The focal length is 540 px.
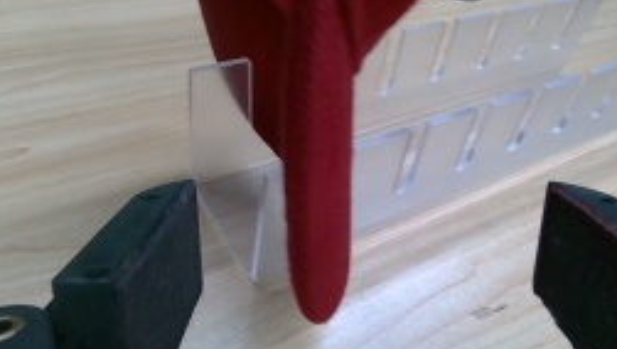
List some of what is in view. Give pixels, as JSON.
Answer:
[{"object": "clear rack", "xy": [483, 106]}]

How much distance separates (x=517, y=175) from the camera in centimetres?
32.0

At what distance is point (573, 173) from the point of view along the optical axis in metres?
0.333

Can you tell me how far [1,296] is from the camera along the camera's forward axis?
21.8 cm

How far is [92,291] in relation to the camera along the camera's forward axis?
0.066 meters
